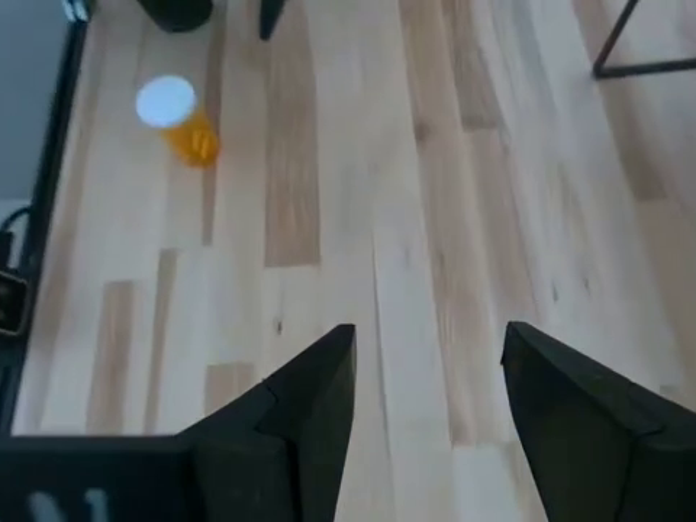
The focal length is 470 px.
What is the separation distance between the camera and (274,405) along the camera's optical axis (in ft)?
0.221

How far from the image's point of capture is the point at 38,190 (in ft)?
1.443

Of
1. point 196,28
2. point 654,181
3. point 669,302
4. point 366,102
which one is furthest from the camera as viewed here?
point 196,28

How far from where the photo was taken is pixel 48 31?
511 millimetres

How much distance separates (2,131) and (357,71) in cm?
34.1

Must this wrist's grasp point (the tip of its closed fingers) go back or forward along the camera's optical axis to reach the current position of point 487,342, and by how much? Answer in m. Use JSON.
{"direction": "forward", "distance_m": 0.238}

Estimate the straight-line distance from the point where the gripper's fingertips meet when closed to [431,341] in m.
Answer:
0.251

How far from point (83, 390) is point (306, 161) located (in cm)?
25.3

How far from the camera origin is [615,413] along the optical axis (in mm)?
60

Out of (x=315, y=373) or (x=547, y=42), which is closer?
(x=315, y=373)

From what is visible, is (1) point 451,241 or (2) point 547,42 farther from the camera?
(2) point 547,42

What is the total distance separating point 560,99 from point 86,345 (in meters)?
0.454

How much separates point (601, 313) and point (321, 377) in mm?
332

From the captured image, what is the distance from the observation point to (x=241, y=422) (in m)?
0.063

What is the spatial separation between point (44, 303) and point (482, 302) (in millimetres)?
352

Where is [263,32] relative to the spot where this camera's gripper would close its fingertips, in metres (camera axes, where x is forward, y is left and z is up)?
(0.178, 0.070, 0.156)

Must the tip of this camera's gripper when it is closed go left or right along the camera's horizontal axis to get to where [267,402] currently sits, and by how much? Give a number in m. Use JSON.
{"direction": "left", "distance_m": 0.031}

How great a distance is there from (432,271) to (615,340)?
14.6 cm

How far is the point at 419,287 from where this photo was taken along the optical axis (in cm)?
36.7

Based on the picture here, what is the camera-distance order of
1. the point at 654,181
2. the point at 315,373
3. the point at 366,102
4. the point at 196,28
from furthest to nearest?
the point at 196,28 → the point at 366,102 → the point at 654,181 → the point at 315,373

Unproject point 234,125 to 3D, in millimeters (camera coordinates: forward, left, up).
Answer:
(443, 104, 126)

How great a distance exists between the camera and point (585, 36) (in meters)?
0.435

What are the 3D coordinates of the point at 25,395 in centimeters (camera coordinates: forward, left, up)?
(37.4, 24.4, -10.2)

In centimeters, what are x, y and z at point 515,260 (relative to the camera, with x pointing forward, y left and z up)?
(36.6, -13.5, 0.1)

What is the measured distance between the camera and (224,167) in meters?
0.427

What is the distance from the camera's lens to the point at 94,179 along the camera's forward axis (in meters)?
0.438
